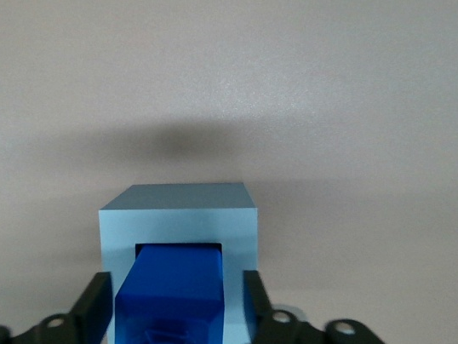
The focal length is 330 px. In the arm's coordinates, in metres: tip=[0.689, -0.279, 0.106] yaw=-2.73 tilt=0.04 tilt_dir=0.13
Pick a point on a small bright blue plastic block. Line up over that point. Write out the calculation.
Small bright blue plastic block: pixel (168, 299)
Where the gripper would land: (179, 276)
Offset right in the picture ≈ -0.003 m
Offset up in the picture ≈ -0.001 m
Picture right, in the arm's axes = (cos(yaw), sin(yaw)) = (cos(-2.73), sin(-2.73)) = (-0.916, -0.400)
Picture up, in the arm's axes = (-sin(yaw), cos(yaw)) = (0.400, -0.916)
Move = offset right * picture right + offset up * picture up = -0.003 * (-0.916, -0.400) + (-0.001) * (0.400, -0.916) = (0.002, 0.002) m
Goal = tip + move = (0.689, -0.279) + (0.002, 0.002) = (0.691, -0.277) m
Length of the move = sqrt(0.002^2 + 0.002^2) = 0.003 m
Lined up to begin with (within 0.02 m)? 0.003 < 0.02, so yes
